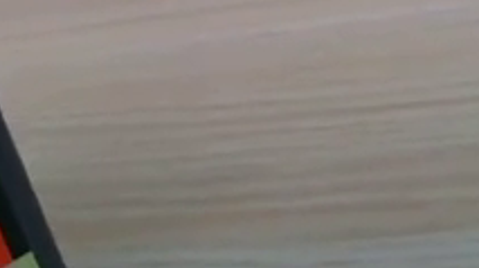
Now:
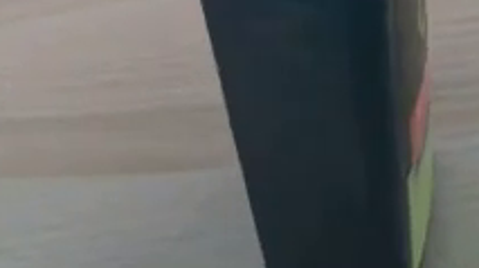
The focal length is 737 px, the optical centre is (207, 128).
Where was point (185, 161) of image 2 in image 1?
out of view
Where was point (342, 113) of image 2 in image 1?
out of view
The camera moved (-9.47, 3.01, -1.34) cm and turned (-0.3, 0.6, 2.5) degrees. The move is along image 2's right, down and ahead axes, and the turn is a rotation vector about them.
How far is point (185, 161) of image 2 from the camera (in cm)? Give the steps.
Match in image 1: out of view, so can't triangulate
Depth by eye ~ 21.4 cm
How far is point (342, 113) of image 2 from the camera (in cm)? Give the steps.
Match in image 1: out of view, so can't triangulate
Depth by eye ~ 13.8 cm
